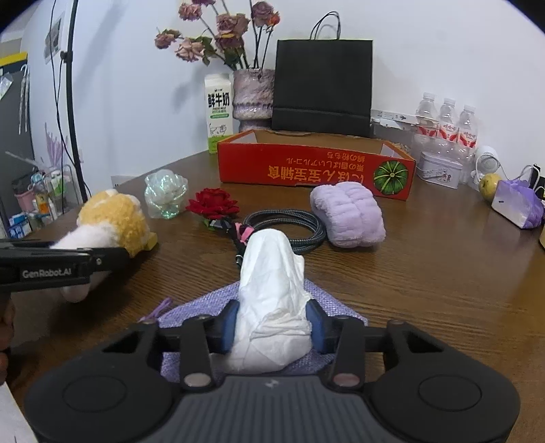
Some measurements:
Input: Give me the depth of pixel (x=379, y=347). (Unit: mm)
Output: 86 millimeters
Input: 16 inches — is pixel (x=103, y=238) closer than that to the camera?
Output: yes
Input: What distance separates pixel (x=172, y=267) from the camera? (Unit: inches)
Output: 8.6 inches
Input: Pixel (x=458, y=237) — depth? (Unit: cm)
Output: 27.8 centimeters
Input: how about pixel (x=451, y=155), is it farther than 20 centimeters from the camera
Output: yes
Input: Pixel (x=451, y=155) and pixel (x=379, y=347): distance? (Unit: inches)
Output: 25.8 inches
